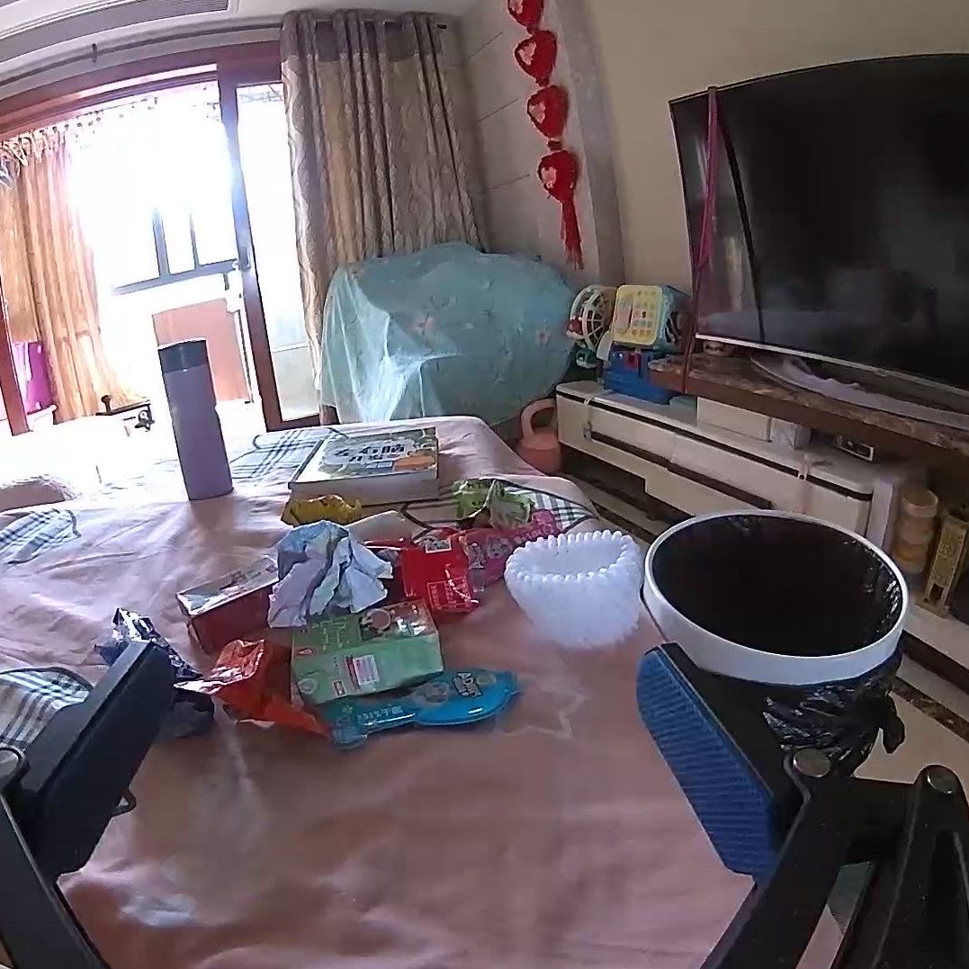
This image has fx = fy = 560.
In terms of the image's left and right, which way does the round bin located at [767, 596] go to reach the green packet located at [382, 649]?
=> Left.
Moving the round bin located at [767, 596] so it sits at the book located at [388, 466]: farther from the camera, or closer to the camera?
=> Farther.
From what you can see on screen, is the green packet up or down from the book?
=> Down.
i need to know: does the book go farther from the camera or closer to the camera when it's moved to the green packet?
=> Closer.
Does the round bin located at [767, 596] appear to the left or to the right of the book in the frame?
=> Right.
